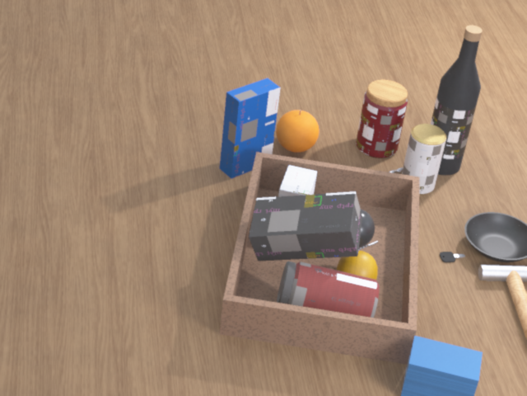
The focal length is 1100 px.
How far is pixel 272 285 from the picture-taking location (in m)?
1.839

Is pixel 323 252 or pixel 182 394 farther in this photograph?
pixel 323 252

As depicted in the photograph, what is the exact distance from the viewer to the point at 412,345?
165.7 centimetres

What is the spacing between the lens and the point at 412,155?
2.036 m

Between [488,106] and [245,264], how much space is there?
769 mm

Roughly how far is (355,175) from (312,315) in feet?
1.279

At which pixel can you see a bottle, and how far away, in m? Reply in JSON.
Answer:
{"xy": [458, 102], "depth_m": 2.037}

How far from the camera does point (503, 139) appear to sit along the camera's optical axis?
2261 millimetres

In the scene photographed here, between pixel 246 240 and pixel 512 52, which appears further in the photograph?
pixel 512 52

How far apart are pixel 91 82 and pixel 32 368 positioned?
2.619 ft

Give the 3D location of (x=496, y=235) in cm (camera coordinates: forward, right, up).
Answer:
(200.1, 42.3, -6.8)

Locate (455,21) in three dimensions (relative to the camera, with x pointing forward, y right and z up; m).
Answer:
(2.646, 0.462, 0.424)

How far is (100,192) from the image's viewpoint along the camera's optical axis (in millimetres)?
1993

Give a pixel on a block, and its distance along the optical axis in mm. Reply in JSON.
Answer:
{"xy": [440, 370], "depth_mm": 1622}

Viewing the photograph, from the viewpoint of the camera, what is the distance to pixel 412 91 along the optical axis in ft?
7.779

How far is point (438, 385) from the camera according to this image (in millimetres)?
1637

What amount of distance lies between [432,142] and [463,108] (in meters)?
0.097

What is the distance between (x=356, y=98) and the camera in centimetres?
232.8

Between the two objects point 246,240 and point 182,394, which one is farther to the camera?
point 246,240
